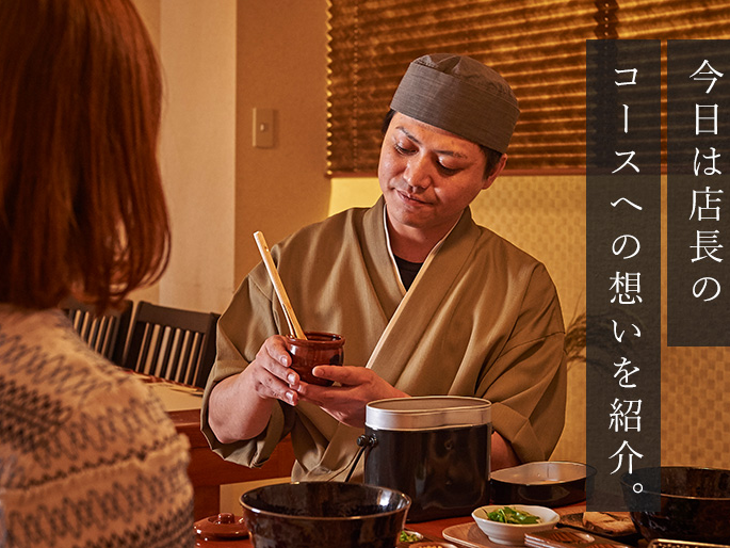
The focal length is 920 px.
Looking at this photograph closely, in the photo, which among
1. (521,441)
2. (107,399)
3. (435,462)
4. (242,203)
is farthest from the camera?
(242,203)

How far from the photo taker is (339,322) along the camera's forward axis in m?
1.63

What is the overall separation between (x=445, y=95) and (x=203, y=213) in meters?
1.98

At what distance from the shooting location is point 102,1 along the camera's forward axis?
639 millimetres

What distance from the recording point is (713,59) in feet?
7.81

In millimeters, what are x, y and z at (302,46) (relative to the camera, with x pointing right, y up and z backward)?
(-228, 827, -3350)

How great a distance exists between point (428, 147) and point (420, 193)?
81 mm

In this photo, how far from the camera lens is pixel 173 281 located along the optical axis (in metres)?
3.67

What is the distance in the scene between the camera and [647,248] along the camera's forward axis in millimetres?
2544

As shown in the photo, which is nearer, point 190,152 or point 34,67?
point 34,67

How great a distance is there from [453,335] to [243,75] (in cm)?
189

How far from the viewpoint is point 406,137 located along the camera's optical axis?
1.61 meters

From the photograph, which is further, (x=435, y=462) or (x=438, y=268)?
(x=438, y=268)

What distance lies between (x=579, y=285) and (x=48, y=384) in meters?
2.31

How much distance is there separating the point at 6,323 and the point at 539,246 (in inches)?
92.4

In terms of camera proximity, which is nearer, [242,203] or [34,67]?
[34,67]

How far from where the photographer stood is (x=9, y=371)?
577 millimetres

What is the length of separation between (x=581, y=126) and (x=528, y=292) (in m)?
1.18

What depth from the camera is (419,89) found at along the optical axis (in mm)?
1601

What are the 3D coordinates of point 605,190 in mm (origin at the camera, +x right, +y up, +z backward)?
(680, 236, -2600)

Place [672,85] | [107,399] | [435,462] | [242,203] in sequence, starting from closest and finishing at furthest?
[107,399] → [435,462] → [672,85] → [242,203]

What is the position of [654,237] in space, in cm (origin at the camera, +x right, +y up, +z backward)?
(80, 10, -253)

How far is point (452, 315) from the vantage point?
63.4 inches
